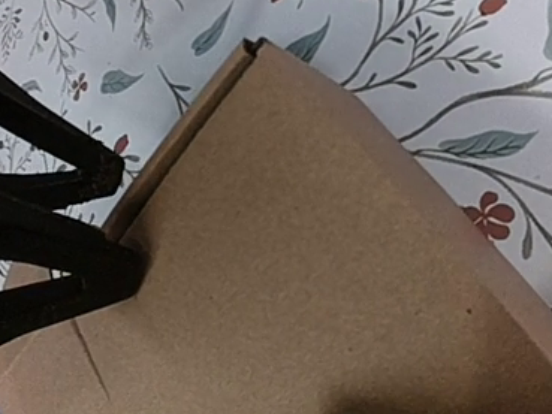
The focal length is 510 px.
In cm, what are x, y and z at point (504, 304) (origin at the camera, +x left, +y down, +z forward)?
(-4.0, 1.7, 8.2)

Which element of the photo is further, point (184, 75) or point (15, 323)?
point (184, 75)

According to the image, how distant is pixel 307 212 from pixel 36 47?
26.4 centimetres

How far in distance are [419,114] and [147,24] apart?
14.3 centimetres

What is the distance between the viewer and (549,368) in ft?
0.246

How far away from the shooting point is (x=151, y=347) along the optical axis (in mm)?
125

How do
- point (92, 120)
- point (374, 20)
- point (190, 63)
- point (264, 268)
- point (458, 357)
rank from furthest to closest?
point (92, 120)
point (190, 63)
point (374, 20)
point (264, 268)
point (458, 357)

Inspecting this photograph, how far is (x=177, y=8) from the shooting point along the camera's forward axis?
8.55 inches

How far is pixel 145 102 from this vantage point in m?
0.223

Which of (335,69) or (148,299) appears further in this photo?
(335,69)

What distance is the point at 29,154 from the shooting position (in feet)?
0.919

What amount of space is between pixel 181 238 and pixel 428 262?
60 millimetres

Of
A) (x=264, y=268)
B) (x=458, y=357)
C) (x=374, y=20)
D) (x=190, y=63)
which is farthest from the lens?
(x=190, y=63)

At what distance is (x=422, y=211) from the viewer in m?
0.092

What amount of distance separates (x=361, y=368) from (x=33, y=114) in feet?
0.373

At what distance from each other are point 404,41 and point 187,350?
4.52 inches

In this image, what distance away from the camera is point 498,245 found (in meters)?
0.137

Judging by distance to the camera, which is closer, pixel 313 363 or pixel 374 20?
pixel 313 363

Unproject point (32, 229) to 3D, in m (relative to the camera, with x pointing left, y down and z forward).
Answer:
(0.053, 0.005, 0.103)

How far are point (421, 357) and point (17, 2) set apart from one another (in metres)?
0.358

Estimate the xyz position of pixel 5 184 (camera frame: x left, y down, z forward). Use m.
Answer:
(0.089, -0.006, 0.152)

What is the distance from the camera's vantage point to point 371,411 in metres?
0.092

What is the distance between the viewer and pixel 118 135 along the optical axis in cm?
23.1
